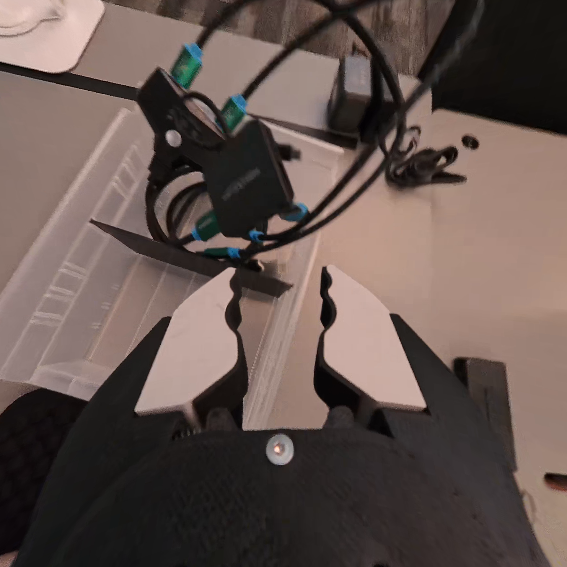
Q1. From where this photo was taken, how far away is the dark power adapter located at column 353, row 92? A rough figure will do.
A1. The dark power adapter located at column 353, row 92 is at a depth of 32 cm.

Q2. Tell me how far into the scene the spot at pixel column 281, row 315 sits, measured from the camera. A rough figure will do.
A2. The camera depth at the spot at pixel column 281, row 315 is 27 cm.

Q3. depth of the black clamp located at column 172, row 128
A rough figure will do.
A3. The camera depth at the black clamp located at column 172, row 128 is 22 cm.

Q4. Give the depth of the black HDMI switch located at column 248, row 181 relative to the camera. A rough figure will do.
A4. By my estimate, the black HDMI switch located at column 248, row 181 is 16 cm from the camera.

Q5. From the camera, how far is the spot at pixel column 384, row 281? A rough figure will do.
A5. The estimated depth of the spot at pixel column 384, row 281 from the camera is 32 cm.

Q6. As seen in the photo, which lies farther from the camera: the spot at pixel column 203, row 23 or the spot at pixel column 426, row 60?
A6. Between the spot at pixel column 203, row 23 and the spot at pixel column 426, row 60, the object deeper in the scene is the spot at pixel column 203, row 23.

